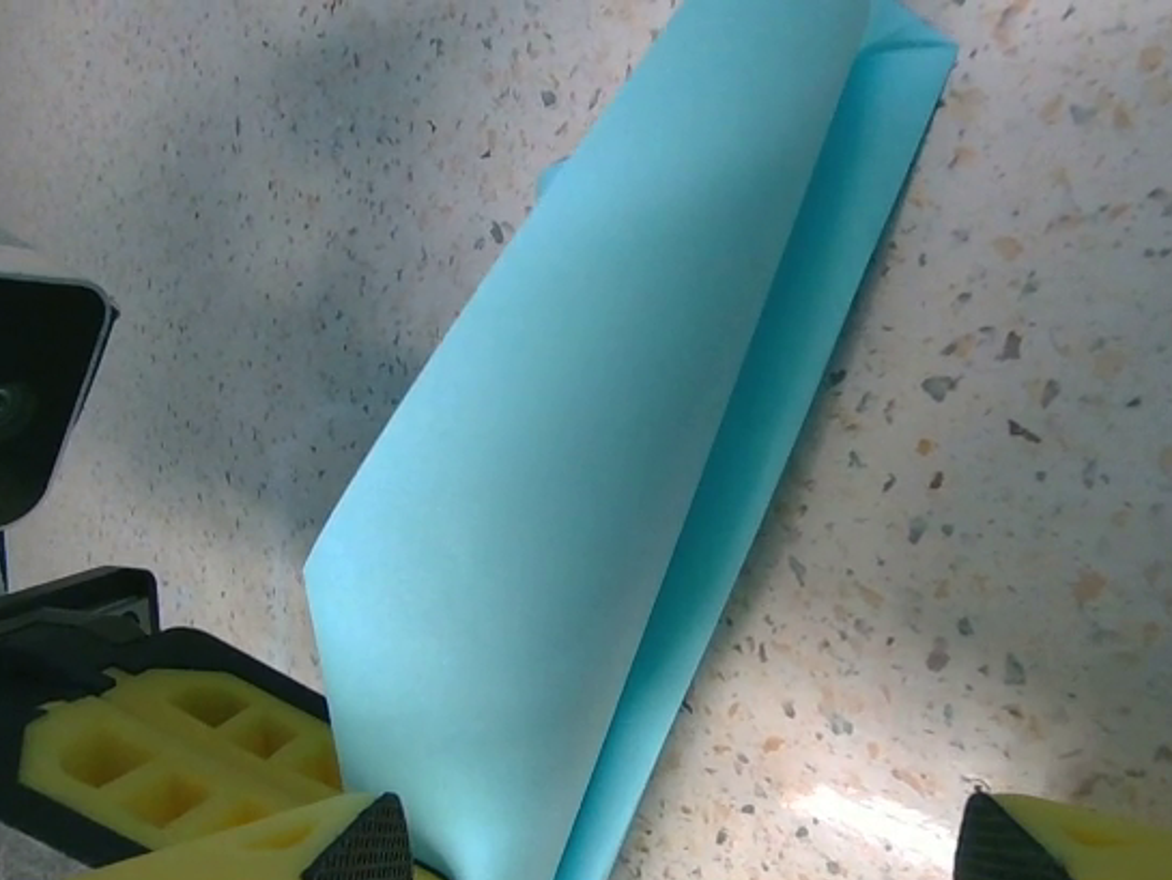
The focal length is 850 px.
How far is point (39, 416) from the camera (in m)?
0.126
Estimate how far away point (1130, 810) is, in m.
0.094
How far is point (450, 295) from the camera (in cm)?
17.7
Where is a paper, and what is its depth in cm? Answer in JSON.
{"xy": [521, 571], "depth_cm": 10.4}
